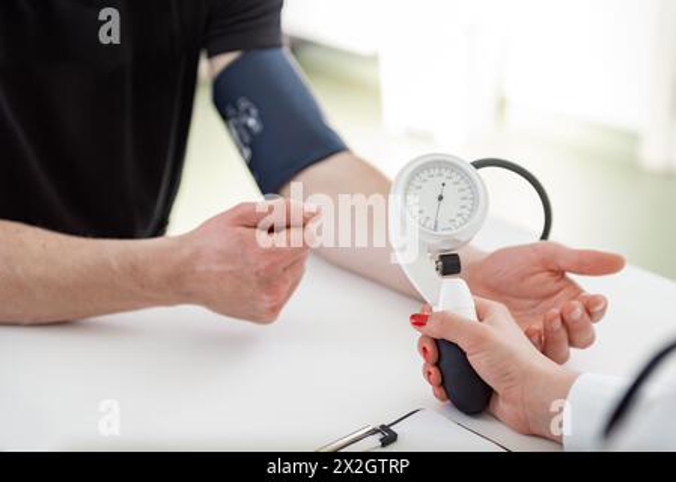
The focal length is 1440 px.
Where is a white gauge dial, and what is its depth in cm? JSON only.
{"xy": [441, 198], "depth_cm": 108.8}
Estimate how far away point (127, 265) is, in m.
1.220
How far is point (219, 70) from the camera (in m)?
1.466
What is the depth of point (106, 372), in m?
1.157
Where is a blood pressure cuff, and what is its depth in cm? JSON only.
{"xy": [273, 116], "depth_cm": 142.8}
